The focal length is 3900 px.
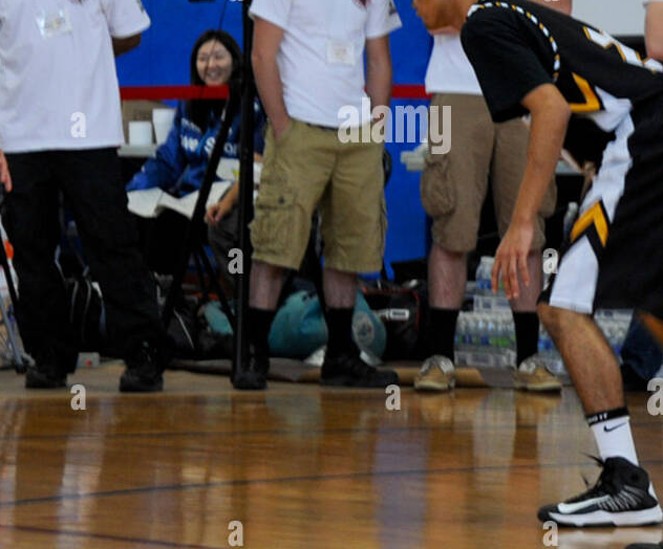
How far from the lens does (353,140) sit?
16.6 meters

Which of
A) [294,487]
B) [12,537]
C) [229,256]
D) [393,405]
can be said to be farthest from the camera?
[229,256]

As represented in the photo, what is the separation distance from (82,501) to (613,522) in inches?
59.4

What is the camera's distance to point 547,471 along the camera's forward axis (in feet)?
38.6

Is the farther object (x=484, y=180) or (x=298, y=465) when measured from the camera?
(x=484, y=180)

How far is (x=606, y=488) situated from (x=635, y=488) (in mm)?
71

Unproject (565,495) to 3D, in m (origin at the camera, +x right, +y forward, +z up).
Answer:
(0.65, 10.86, -0.61)

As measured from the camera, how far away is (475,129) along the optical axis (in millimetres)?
16605

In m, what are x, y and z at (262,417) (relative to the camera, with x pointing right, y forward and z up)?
(-0.25, 14.38, -0.53)

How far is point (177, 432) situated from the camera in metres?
13.4

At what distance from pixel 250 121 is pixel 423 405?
5.86 ft

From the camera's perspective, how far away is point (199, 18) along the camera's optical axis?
974 inches

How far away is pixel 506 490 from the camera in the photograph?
10.9 metres

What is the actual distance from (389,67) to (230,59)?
328 cm

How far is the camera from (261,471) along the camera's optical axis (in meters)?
11.5

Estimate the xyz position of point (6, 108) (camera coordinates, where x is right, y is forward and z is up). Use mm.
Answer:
(-1310, 15729, 671)

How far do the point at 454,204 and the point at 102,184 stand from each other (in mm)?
1710

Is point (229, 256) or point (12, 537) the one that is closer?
point (12, 537)

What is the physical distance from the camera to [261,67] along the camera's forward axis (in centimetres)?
1646

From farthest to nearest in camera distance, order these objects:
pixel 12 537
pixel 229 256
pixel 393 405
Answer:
pixel 229 256 → pixel 393 405 → pixel 12 537

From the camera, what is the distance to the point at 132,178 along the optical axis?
2074 cm

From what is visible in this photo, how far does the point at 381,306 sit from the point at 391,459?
6678 millimetres

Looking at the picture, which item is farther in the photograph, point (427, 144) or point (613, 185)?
point (427, 144)
